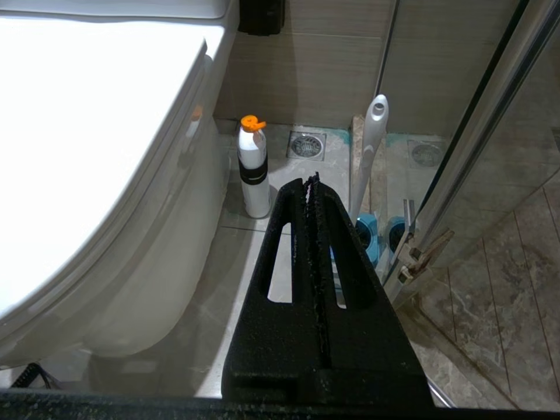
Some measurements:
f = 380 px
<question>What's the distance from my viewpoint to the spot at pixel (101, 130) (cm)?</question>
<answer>~41.9 centimeters</answer>
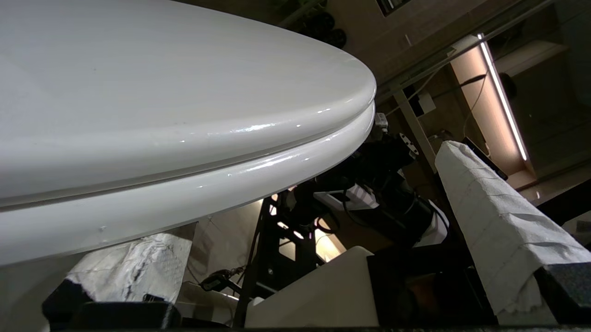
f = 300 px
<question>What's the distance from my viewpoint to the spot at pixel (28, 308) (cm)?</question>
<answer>~40.1 centimeters</answer>
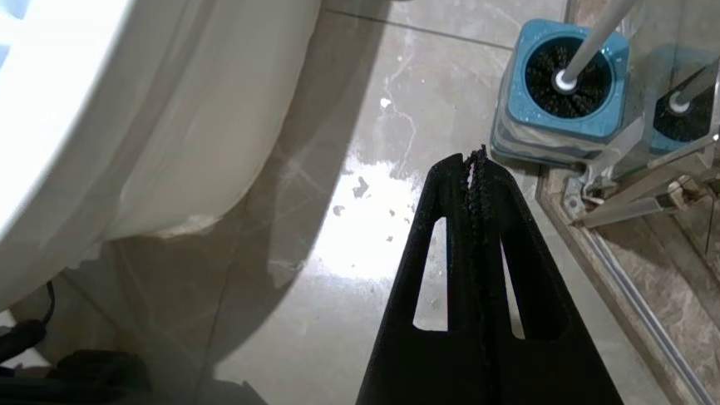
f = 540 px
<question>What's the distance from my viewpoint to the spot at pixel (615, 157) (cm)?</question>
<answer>~44.1 centimeters</answer>
